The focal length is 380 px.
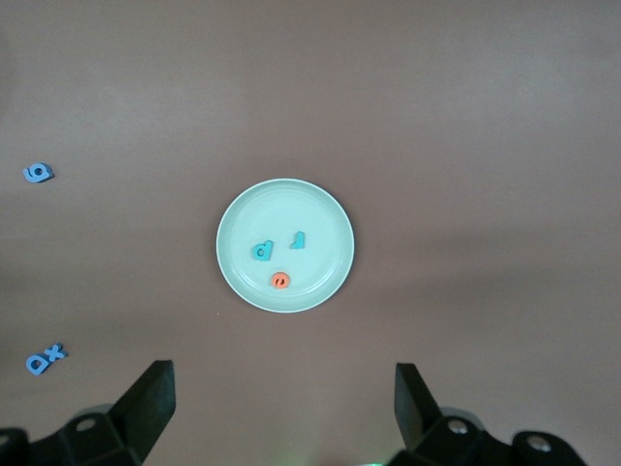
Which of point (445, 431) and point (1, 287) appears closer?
point (445, 431)

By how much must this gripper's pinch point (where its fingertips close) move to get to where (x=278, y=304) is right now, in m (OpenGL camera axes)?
(-0.041, -0.046, -0.405)

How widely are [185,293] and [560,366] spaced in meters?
0.623

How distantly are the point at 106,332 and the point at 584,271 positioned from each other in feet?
2.502

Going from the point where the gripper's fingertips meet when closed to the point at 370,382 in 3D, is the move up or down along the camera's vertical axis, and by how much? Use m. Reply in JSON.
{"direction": "down", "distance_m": 0.183}

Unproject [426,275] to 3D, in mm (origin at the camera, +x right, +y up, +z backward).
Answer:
(176, -63, -583)

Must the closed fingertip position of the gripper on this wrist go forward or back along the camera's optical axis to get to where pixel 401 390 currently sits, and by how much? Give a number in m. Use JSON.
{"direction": "back", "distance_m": 0.025}

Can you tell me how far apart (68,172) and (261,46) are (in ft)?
1.086

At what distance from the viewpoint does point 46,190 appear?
543mm

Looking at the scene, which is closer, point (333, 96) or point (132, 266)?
point (333, 96)

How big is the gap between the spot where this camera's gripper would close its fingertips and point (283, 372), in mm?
477

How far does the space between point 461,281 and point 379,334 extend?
153 millimetres

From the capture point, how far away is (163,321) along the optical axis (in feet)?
1.929

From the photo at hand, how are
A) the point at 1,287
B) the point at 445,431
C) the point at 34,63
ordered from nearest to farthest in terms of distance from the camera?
the point at 445,431 → the point at 34,63 → the point at 1,287

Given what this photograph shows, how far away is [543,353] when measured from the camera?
0.614m

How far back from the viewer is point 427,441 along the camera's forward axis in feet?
0.330

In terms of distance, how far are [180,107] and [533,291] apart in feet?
1.980

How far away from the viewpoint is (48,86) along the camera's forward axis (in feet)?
1.693

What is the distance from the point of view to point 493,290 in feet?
1.937

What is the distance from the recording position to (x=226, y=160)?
1.777 feet

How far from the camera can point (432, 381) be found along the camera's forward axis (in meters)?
0.619

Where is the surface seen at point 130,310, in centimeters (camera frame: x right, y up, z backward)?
(-28.5, -11.8, -58.3)

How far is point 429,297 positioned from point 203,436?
17.43 inches

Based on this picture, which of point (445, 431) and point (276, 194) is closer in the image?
point (445, 431)

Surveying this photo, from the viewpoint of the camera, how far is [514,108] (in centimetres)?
53.7

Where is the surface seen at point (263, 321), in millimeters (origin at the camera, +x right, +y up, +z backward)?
(-78, -138, -592)

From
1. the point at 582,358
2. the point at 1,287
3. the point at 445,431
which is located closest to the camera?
the point at 445,431
